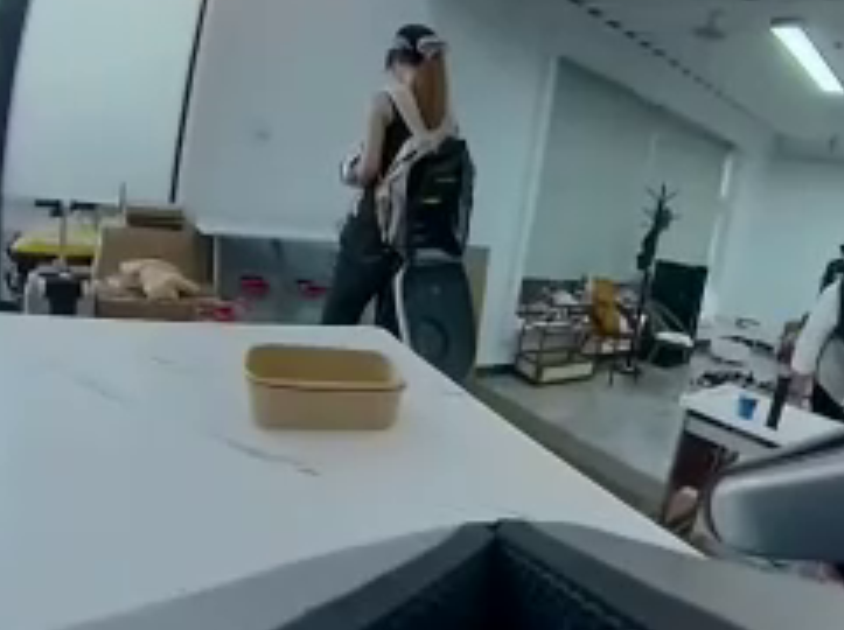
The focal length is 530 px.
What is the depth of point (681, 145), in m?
5.257
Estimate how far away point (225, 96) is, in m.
2.560
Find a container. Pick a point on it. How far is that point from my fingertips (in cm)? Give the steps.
Where the fingertips would meet: pixel (515, 516), depth ≈ 11.0 cm
Container: pixel (323, 386), depth ≈ 49.7 cm
Ahead = object depth - fingertip depth = 49.7 - 11.0 = 38.7 cm
Right of the fingertips ≈ -15.9 cm
Down from the fingertips ≈ 5.7 cm
Distance = sqrt(ahead^2 + right^2 + down^2) = sqrt(38.7^2 + (-15.9)^2 + 5.7^2) = 42.2 cm
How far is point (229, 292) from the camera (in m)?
2.306
